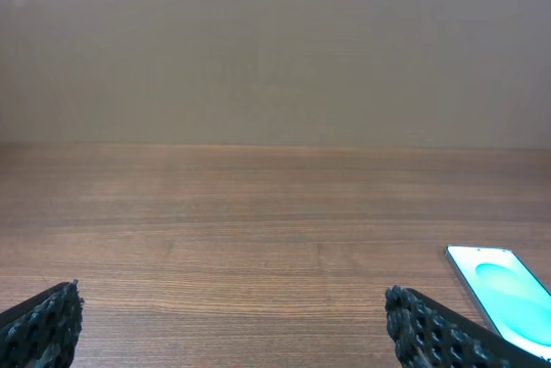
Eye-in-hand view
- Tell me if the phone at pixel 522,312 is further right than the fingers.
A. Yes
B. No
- A. Yes
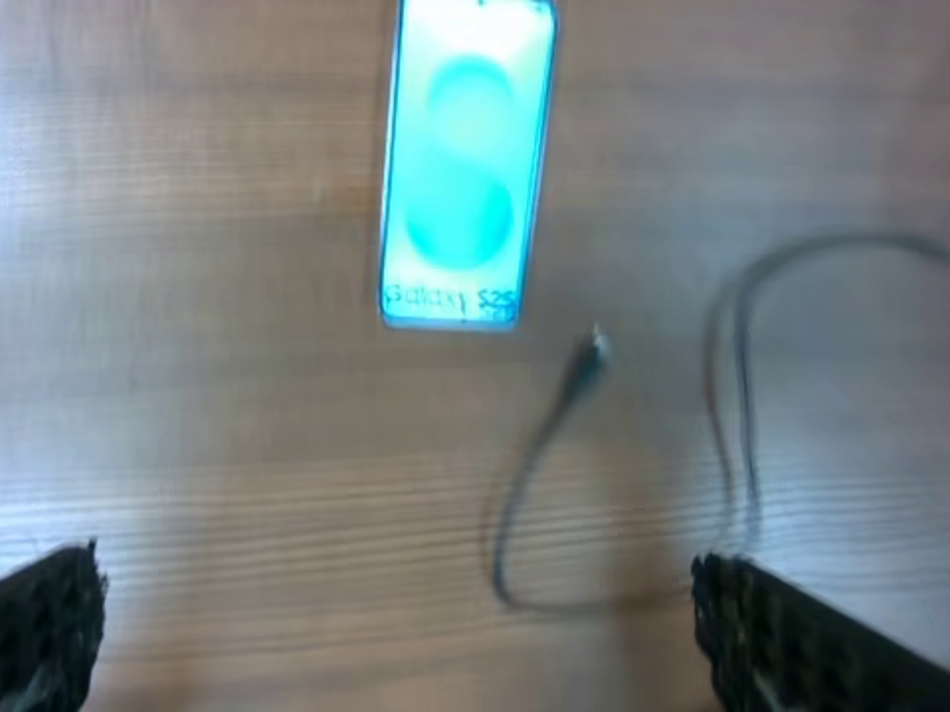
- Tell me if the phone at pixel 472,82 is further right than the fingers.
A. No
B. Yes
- B. Yes
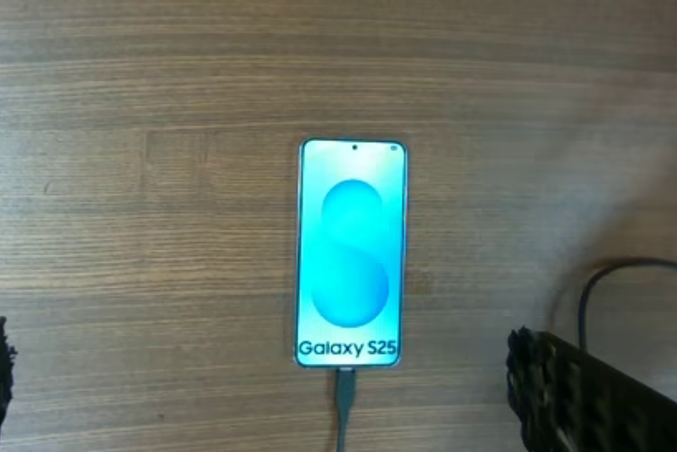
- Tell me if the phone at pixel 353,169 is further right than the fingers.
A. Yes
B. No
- A. Yes
